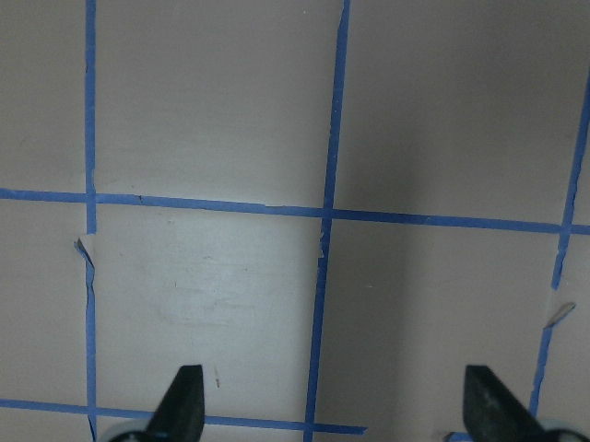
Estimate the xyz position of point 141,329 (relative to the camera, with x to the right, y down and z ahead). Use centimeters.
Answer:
(-16.8, 11.6, 45.4)

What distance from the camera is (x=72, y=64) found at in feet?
1.337

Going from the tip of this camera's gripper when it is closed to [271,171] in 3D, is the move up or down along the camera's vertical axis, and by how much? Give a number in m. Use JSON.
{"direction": "up", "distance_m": 0.108}

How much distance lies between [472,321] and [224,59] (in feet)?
1.240

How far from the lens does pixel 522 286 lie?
18.17 inches

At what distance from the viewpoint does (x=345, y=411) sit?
0.479m

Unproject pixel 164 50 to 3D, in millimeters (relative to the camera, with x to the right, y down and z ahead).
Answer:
(-129, -163, 408)

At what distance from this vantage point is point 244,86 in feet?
1.367

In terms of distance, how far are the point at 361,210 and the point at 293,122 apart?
11.4cm

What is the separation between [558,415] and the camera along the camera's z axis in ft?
1.607

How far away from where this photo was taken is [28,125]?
41.5 centimetres

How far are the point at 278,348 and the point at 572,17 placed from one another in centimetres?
44.9

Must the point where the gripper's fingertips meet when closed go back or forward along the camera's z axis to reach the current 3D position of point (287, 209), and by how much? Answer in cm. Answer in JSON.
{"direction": "forward", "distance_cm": 27.7}

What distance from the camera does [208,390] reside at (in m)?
0.469

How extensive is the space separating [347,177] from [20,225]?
0.335m

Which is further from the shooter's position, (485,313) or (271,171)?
(485,313)

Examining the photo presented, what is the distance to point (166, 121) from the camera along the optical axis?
0.420 metres

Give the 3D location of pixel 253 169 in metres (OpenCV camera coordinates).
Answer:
(-0.046, -0.051, 0.431)

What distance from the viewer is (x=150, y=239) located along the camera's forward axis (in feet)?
1.440

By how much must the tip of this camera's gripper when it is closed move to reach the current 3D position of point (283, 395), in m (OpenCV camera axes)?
(-0.029, 0.136, 0.313)

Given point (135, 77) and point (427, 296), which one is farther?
point (427, 296)

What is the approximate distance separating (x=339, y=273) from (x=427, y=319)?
0.363 feet

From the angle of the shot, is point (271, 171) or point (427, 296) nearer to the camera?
point (271, 171)

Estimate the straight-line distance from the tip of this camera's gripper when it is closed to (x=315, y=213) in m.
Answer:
0.287

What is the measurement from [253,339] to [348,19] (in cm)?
34.0
